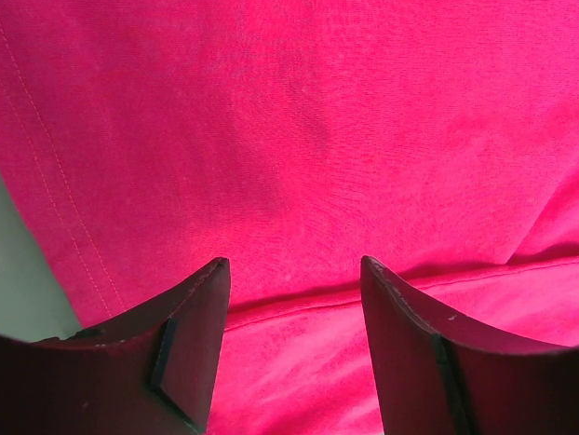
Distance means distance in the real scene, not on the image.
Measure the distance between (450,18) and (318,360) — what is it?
18.7 centimetres

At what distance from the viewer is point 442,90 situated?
16.4 centimetres

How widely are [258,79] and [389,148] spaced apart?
69 mm

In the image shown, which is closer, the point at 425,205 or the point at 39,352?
the point at 39,352

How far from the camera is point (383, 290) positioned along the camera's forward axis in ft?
0.36

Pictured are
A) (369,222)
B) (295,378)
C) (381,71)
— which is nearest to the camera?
(381,71)

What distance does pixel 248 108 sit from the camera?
149 mm

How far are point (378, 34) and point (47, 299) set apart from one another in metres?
0.19

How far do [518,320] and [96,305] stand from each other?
25.3 cm

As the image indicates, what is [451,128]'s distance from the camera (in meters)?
0.17

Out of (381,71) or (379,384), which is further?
(381,71)

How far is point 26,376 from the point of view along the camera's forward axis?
0.142 feet

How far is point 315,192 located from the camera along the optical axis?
0.17 metres

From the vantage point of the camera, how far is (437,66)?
15.9cm

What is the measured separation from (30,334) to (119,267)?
5.7 centimetres

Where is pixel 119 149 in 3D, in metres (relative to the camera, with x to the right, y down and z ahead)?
(-0.068, -0.027, 0.145)

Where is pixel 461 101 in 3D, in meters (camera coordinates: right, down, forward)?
(0.080, -0.054, 0.168)

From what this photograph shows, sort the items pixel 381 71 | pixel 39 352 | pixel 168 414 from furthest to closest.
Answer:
pixel 381 71 → pixel 168 414 → pixel 39 352

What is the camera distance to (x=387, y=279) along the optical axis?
0.11 metres

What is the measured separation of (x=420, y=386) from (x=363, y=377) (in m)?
0.16

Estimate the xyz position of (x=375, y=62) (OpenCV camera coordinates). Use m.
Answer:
(0.036, -0.065, 0.153)

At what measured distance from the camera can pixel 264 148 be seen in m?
0.16
